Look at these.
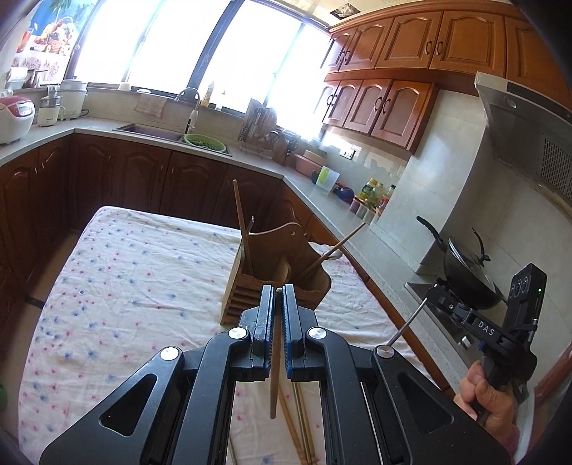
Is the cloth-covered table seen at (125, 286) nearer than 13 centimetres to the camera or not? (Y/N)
N.

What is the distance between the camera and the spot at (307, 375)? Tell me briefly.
Its depth is about 6.5 centimetres.

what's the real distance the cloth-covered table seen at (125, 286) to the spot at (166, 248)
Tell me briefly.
Close to 14.7 centimetres.

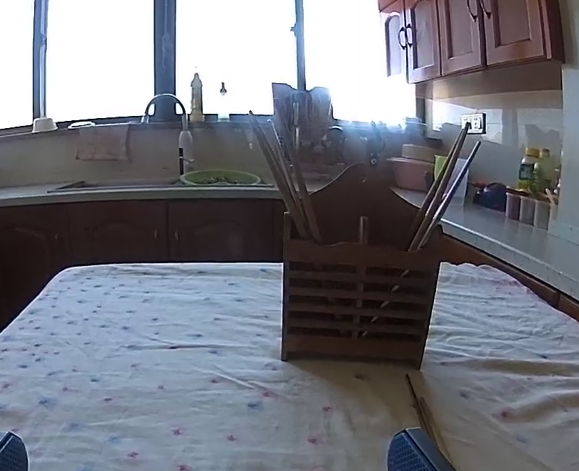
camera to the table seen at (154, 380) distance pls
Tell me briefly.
That's 34.2 centimetres.

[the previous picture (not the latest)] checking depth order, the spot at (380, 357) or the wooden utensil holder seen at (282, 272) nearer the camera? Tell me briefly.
The spot at (380, 357).

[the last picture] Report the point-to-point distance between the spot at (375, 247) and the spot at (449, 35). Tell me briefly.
Approximately 135.2 centimetres.

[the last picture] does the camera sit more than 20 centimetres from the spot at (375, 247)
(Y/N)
Y.

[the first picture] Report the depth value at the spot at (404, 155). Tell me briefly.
Its depth is about 105.5 centimetres.

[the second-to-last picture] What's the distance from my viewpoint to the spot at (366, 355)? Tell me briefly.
The camera is 6.7 centimetres from the spot at (366, 355).

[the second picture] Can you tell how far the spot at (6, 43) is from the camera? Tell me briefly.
It's 171.6 centimetres away.

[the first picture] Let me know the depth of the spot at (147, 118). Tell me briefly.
Its depth is about 133.0 centimetres.

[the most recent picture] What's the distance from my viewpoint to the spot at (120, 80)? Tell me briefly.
I'd say 184.6 centimetres.

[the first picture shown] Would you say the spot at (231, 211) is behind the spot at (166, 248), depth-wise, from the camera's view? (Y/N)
Y.

